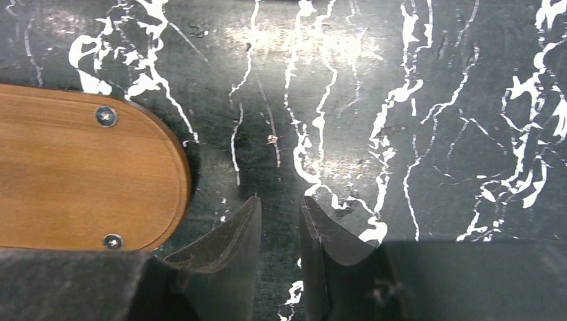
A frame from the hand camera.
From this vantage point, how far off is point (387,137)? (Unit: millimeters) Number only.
200
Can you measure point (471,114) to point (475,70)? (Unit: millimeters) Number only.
28
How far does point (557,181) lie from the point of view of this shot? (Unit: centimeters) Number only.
21.6
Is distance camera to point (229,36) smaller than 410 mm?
Yes.
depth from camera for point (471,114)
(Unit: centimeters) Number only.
20.0
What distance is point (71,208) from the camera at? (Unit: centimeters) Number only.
17.2
